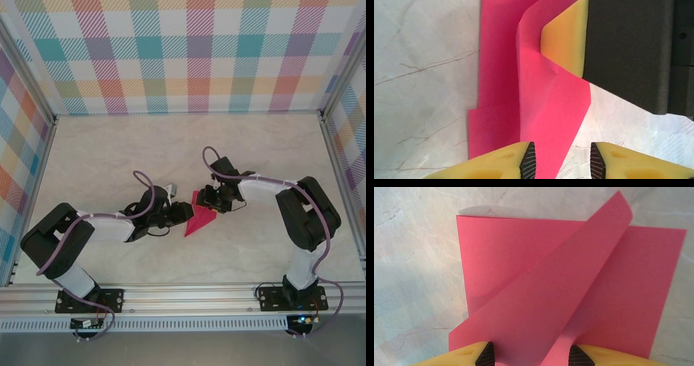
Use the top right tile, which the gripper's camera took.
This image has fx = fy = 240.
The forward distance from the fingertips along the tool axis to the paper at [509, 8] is 3 inches.
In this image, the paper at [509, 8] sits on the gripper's left.
